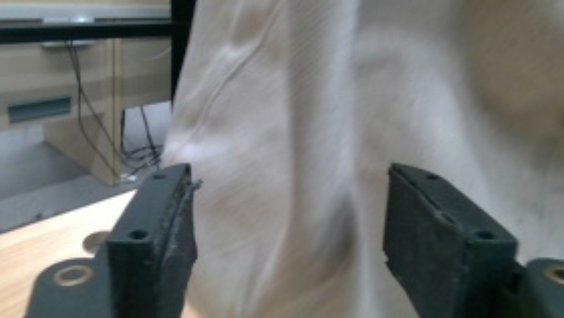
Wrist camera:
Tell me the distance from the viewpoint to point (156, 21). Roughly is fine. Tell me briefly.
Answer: Point (156, 21) appears at a camera distance of 141 cm.
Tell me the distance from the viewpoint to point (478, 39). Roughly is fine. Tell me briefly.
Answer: Point (478, 39) appears at a camera distance of 15 cm.
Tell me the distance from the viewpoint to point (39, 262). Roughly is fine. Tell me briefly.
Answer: Point (39, 262) appears at a camera distance of 45 cm.
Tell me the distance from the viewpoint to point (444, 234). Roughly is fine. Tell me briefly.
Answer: Point (444, 234) appears at a camera distance of 8 cm.
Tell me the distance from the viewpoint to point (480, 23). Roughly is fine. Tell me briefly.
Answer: Point (480, 23) appears at a camera distance of 15 cm.
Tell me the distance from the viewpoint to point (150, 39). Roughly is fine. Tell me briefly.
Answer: Point (150, 39) appears at a camera distance of 163 cm.
